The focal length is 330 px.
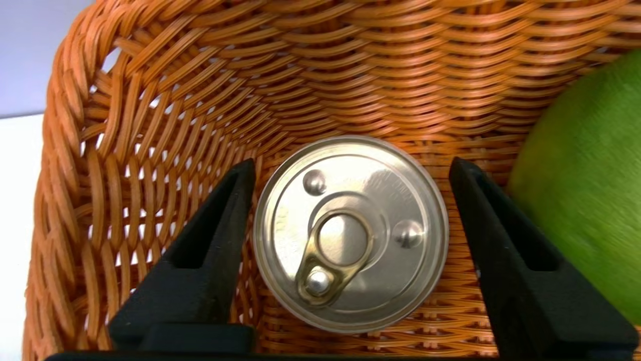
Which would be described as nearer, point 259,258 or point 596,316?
point 596,316

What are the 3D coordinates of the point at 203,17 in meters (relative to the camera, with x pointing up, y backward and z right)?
(0.050, -0.097, -0.036)

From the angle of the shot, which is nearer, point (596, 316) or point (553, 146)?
point (596, 316)

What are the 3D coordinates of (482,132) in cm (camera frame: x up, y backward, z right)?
(2.2, -14.0, 6.9)

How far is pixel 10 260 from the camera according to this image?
0.201m

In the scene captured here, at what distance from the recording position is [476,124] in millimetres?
135

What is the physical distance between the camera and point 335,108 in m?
0.136

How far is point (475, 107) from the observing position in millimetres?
129

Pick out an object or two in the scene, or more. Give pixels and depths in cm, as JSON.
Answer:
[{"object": "orange basket", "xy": [165, 100], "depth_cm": 11.2}, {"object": "small tin can", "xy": [351, 233], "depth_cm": 11.3}]

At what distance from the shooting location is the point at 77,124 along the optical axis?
9.2cm

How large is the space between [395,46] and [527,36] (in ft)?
0.130

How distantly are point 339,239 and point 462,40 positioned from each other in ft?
0.248

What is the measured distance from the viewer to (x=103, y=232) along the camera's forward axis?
9.7cm

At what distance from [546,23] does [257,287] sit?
0.483ft

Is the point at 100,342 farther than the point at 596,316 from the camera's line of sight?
Yes

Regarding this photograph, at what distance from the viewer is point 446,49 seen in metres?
0.106

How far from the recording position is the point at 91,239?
95 millimetres

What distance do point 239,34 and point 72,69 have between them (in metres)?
0.049
